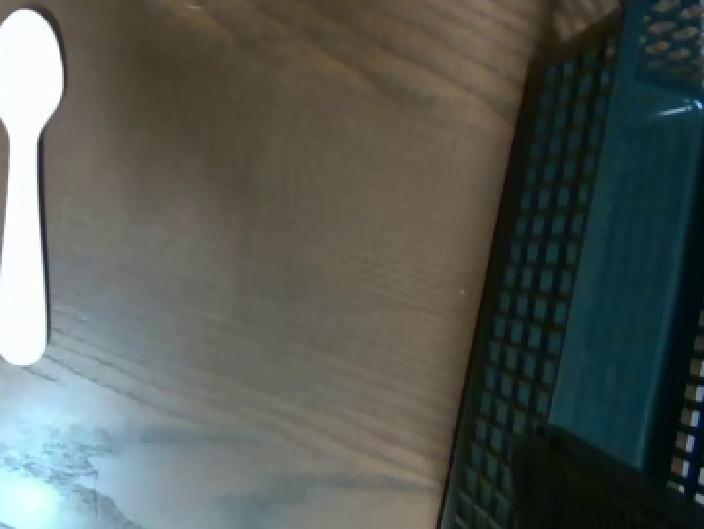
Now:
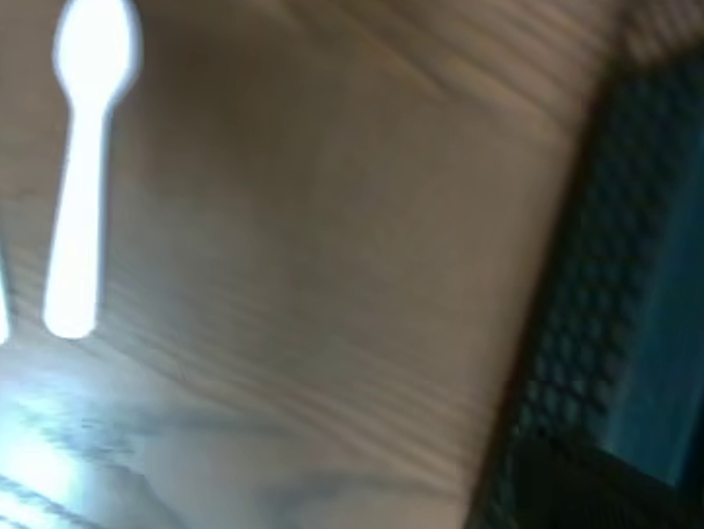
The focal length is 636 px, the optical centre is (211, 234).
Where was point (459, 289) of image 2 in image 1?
[410, 282]
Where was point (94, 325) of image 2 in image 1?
[46, 349]
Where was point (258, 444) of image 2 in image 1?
[222, 454]
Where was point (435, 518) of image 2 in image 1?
[407, 513]
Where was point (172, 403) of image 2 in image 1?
[132, 420]
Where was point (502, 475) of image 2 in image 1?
[468, 464]
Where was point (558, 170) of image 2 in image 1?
[498, 155]
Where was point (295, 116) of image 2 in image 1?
[230, 124]
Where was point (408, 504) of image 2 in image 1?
[379, 502]
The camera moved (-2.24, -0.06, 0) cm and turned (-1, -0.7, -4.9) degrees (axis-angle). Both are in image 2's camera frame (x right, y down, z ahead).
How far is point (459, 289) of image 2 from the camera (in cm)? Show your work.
Match in image 1: (410, 282)
Lens distortion: small
With the camera's turn undone = (410, 282) rotated by (1, 0.7, 4.9) degrees = (414, 288)
Parallax in x = 414 - 459 = -45 px
Pixels from centre = 414 - 211 = 203 px
Depth = (focal length * move right - pixels from centre * move ahead) / parallax = (636 * (-2.24) - 203 * 0) / (-45) = (-1424.64 - 0) / (-45) = -1424.64 / (-45) = 31.7 cm
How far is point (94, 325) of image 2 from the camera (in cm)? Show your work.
Match in image 1: (46, 349)
Lens distortion: small
With the camera's turn undone = (46, 349) rotated by (1, 0.7, 4.9) degrees = (46, 323)
Parallax in x = 46 - 94 = -48 px
Pixels from centre = 46 - 211 = -165 px
Depth = (focal length * move right - pixels from centre * move ahead) / parallax = (636 * (-2.24) - (-165) * 0) / (-48) = (-1424.64 - 0) / (-48) = -1424.64 / (-48) = 29.7 cm
